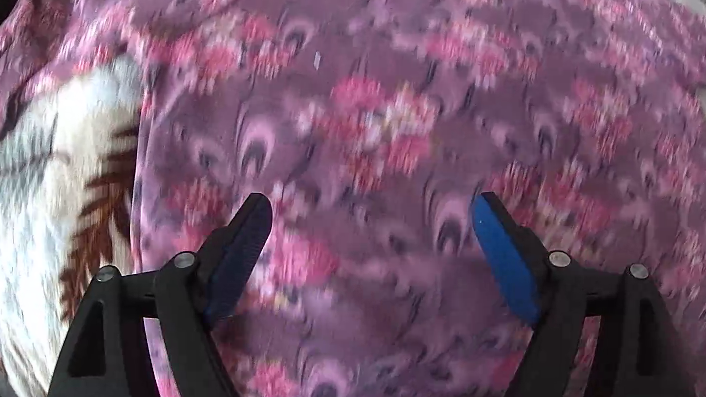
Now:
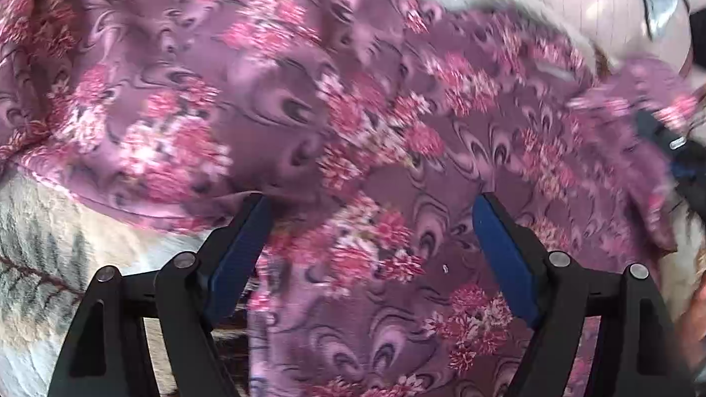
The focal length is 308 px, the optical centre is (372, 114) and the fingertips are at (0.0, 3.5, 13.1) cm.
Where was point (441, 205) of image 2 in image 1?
[315, 11]
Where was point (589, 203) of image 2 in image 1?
[546, 13]
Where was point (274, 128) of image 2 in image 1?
out of view
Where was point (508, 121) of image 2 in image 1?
out of view
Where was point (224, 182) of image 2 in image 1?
[132, 27]
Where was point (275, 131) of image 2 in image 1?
out of view
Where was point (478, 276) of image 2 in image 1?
[365, 65]
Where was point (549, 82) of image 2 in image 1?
out of view
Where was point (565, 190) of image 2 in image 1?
out of view
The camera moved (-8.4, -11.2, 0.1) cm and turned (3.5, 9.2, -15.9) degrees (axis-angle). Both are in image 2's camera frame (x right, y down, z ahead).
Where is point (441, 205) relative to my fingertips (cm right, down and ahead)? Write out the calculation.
Same point in image 1: (315, 11)
Lens distortion: small
With the camera's turn undone = (315, 11) rotated by (-3.5, -9.2, 15.9) degrees = (293, 9)
Disparity in y = 9 − 205 = -196 px
Pixels from centre = 9 − 114 = -105 px
Depth = (focal length × move down − pixels from centre × move ahead) / disparity = (308 × (-11.2) − (-105) × 0.1) / (-196) = (-3449.6 − (-10.5)) / (-196) = -3439.1 / (-196) = 17.5 cm
Right of the camera ≈ 4.1 cm
Down from the camera ≈ 5.5 cm
Offset = (right, down, depth) − fingertips = (4.1, 5.5, 17.5) − (0.0, 3.5, 13.1) = (4.1, 2.0, 4.4) cm
Between the fingers? no
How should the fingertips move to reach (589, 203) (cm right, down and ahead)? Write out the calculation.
Same point in image 1: (546, 13)
Lens distortion: too large to triangulate
Depth by eye ≈ 22.0 cm
Right of the camera ≈ 19.7 cm
Down from the camera ≈ 8.1 cm
Offset = (right, down, depth) − fingertips = (19.7, 8.1, 22.0) − (0.0, 3.5, 13.1) = (19.7, 4.6, 8.9) cm
Between the fingers? no
